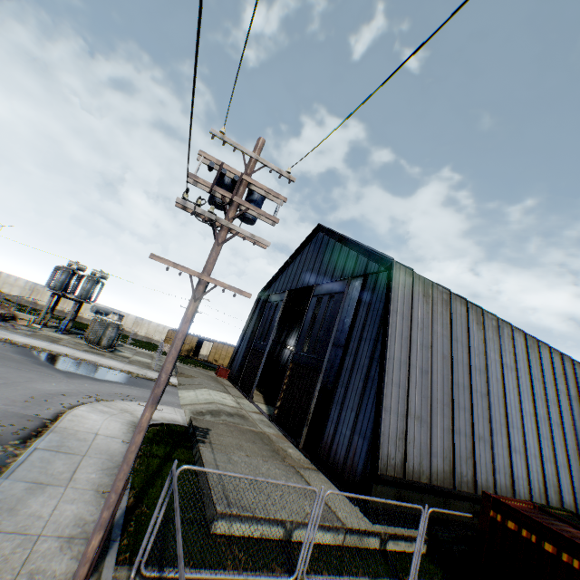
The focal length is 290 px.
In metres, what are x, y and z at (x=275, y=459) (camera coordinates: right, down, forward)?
(-0.65, 7.80, 13.39)

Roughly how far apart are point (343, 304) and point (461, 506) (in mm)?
10989

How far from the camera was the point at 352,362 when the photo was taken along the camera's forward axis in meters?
15.3

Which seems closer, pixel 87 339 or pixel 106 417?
pixel 106 417

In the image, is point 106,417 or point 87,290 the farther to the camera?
point 87,290

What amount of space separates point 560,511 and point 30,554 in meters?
16.0

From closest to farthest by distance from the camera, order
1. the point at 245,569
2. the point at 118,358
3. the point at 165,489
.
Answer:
the point at 165,489 → the point at 245,569 → the point at 118,358

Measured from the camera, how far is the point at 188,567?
6383mm

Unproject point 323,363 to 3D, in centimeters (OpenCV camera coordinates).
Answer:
(203, 442, 1734)

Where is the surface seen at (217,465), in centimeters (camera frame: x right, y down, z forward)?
(-268, 645, 1067)

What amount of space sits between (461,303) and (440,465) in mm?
8732

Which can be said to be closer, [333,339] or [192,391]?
[333,339]

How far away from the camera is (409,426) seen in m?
12.2

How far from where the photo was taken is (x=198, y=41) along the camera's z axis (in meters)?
2.25

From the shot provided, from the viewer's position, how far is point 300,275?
26984mm

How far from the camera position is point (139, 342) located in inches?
1797

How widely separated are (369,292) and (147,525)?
44.4ft

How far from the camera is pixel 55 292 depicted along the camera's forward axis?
30281 millimetres

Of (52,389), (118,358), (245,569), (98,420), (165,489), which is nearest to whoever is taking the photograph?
(165,489)

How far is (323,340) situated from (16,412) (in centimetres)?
1465

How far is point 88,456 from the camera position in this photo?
9.37 m

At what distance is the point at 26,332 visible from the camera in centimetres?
2495

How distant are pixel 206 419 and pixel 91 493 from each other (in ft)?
30.4
